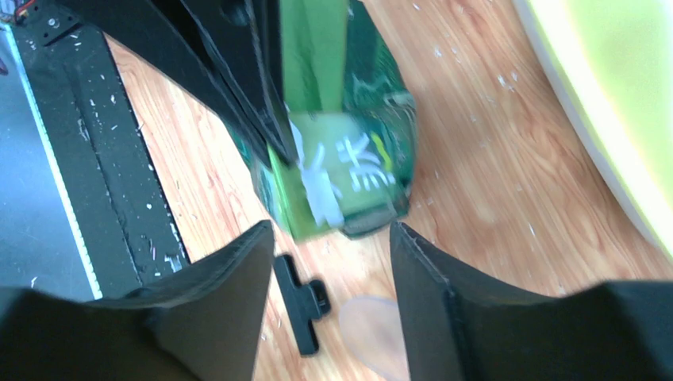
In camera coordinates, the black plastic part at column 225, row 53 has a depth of 10.7 centimeters.
